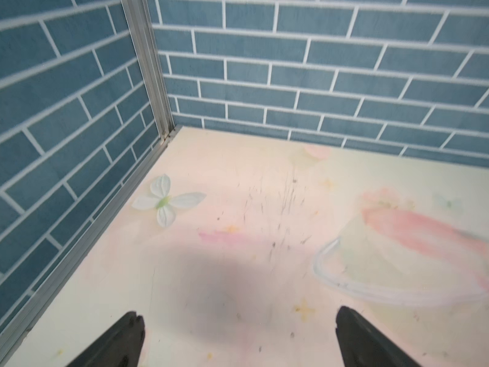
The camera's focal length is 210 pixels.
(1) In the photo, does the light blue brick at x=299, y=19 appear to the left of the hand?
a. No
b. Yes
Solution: a
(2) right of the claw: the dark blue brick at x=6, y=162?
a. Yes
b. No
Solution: b
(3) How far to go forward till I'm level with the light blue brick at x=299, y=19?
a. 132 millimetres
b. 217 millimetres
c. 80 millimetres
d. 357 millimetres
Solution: d
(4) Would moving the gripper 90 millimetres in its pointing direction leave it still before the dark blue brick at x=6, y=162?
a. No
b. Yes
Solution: b
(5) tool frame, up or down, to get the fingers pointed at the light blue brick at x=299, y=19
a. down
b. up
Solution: b
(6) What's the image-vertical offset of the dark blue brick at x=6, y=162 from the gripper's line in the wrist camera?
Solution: 16 millimetres up
